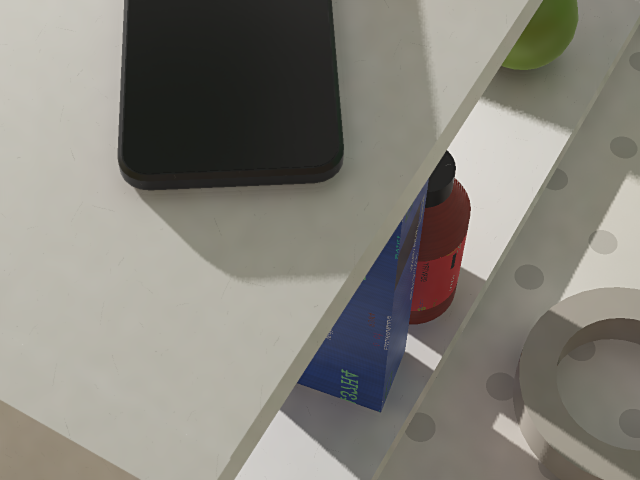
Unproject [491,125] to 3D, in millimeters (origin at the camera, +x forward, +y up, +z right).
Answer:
(726, 69, 103)

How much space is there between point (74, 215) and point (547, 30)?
1.300 ft

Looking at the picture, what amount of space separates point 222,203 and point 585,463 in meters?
0.293

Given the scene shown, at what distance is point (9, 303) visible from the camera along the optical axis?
373mm

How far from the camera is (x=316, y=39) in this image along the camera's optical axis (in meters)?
0.421

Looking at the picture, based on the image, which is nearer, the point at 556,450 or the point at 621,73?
the point at 556,450

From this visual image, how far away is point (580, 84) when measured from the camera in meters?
0.744

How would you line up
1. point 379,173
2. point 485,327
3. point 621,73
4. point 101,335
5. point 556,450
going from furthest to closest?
point 621,73 → point 485,327 → point 556,450 → point 379,173 → point 101,335

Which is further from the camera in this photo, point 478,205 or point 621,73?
point 621,73

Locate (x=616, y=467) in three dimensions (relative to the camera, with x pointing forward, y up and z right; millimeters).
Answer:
(602, -113, 147)

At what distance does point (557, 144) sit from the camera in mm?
718

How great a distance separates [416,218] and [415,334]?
0.484 ft

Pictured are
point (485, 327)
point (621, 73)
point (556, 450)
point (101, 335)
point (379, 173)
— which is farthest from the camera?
point (621, 73)

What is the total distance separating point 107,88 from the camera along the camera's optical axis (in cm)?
42.0

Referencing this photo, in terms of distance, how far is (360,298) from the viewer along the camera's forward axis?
0.535m

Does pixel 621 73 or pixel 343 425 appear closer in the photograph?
pixel 343 425

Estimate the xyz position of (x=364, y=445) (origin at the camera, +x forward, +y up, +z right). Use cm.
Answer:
(61.4, -10.4, 2.3)

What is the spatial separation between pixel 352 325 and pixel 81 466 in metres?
0.214

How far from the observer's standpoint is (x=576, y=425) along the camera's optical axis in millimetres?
614

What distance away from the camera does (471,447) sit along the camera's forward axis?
633mm

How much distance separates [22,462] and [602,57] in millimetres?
486

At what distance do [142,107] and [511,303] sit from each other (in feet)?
1.088

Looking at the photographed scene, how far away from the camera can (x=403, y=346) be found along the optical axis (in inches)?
24.72
